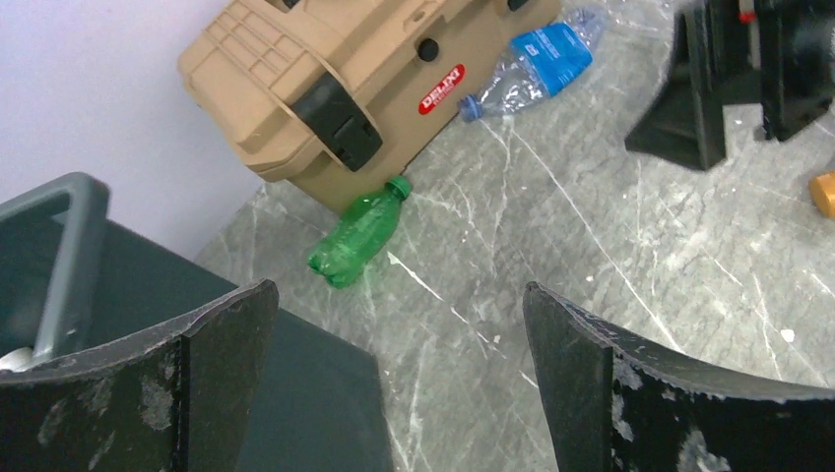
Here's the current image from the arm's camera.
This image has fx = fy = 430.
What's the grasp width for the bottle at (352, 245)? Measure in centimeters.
About 6.0 centimeters
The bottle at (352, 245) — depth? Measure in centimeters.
About 50.5 centimeters
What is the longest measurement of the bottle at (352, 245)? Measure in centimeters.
About 15.9 centimeters
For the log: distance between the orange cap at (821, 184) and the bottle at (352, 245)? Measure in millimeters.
About 446 millimeters
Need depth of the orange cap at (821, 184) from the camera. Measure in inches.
About 13.8 inches
